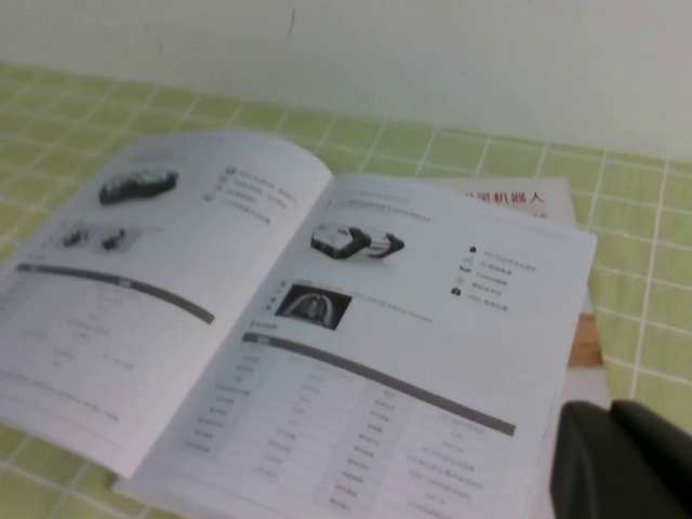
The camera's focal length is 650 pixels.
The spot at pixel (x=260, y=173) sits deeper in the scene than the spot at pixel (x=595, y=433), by 425 millimeters.
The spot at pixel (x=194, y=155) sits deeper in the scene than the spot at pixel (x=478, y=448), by 182 millimeters.
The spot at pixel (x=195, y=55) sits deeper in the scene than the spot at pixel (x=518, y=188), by 102 millimeters.
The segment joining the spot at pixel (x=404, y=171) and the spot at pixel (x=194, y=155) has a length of 182 millimeters.
